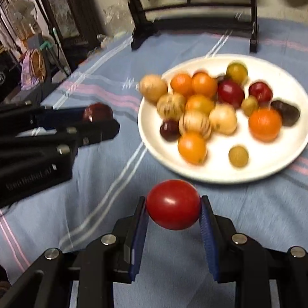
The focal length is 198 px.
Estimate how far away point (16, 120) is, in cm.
11.9
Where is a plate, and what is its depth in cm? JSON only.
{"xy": [296, 151], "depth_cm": 19.4}
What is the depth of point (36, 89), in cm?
153.5
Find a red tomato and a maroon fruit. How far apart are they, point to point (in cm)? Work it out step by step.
Red tomato: pixel (173, 204), depth ~ 10.2 cm
Maroon fruit: pixel (96, 112), depth ~ 15.2 cm
Gap in the image plane ~ 8.8 cm
Depth gap = 15.2 - 10.2 = 5.0 cm
Straight-line distance = sqrt(gap in the image plane**2 + depth gap**2) = sqrt(8.8**2 + 5.0**2) = 10.1 cm
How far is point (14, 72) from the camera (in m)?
2.879
